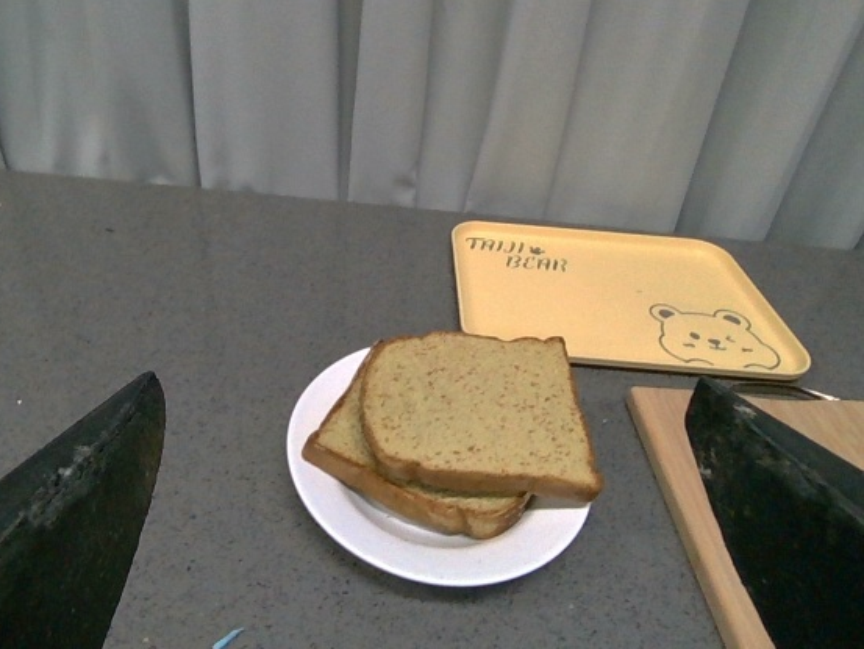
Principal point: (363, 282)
**Question:** Using camera axes x right, y down, z forward, what displacement in inches would take the gripper's fingertips to the slice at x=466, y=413?
**Answer:** 2.1, 2.5, 11.2

